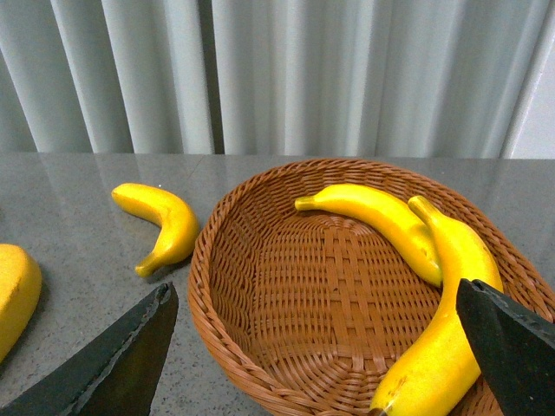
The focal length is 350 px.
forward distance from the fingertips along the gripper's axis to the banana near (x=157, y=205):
268 millimetres.
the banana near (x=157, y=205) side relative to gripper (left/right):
Left.
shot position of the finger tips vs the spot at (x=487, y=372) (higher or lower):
Higher.
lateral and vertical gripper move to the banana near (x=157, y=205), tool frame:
147 millimetres to the left; 121 millimetres down.
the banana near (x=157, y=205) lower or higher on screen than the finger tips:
Higher.
